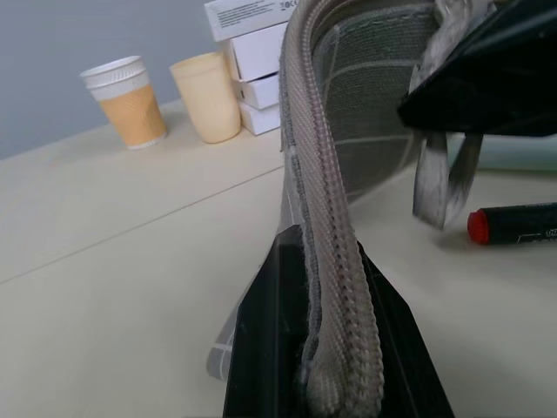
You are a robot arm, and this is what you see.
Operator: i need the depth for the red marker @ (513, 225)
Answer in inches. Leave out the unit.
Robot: 6.4
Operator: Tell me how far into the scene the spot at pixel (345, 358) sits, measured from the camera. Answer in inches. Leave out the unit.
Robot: 2.1
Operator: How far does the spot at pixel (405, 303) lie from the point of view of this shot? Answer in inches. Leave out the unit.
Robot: 2.5
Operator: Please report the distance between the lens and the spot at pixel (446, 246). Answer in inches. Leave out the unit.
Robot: 6.9
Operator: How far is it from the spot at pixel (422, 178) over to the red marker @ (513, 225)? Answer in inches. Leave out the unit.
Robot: 3.1
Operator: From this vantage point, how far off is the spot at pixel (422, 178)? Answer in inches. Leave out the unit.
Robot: 4.7
